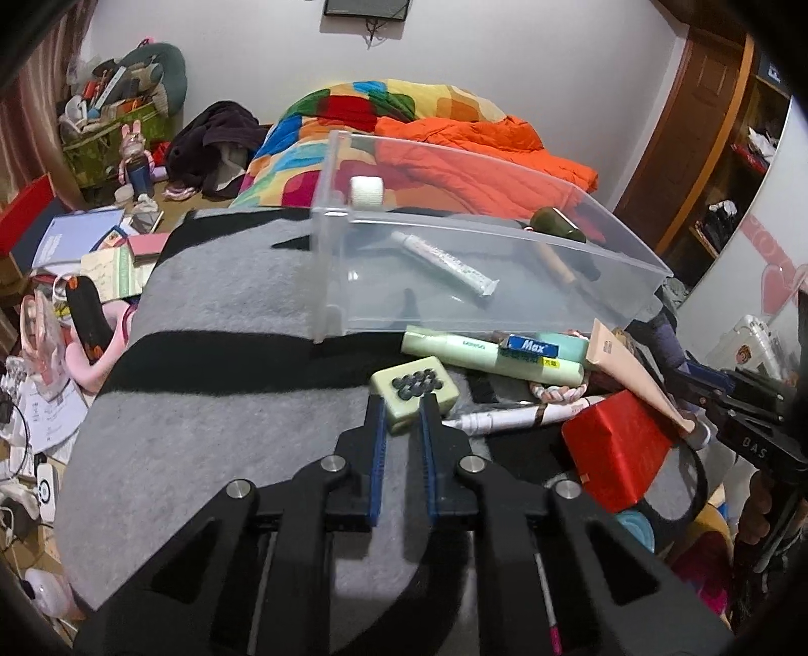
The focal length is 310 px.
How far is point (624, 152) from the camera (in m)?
1.641
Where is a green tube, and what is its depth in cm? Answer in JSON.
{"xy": [490, 353], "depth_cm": 16.0}
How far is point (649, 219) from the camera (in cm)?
163.3
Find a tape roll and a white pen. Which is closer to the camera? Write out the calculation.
Tape roll: pixel (367, 191), depth ≈ 22.8 cm
White pen: pixel (520, 417), depth ≈ 14.1 cm
Depths: 14.1 < 22.8
Closer to the camera: white pen
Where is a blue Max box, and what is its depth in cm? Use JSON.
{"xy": [533, 347], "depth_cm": 14.0}
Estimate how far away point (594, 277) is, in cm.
16.6
